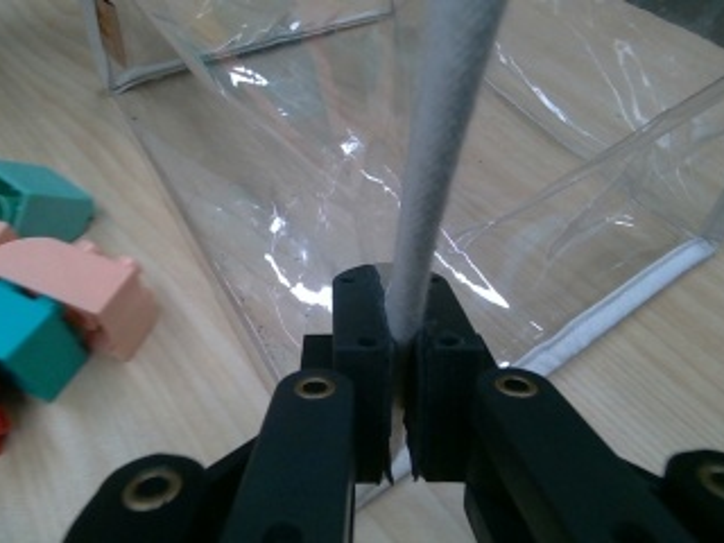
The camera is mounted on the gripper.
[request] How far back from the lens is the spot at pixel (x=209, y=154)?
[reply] Approx. 0.237 m.
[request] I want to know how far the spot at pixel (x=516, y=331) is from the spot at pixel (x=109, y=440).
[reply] Approx. 0.148 m.
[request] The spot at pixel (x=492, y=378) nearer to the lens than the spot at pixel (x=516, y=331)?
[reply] Yes.
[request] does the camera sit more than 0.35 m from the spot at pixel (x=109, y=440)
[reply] No.
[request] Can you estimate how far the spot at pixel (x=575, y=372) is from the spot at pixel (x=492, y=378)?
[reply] Approx. 0.129 m.
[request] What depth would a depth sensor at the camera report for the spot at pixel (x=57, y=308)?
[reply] Approx. 0.147 m.
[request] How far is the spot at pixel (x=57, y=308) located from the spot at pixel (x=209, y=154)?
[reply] Approx. 0.115 m.
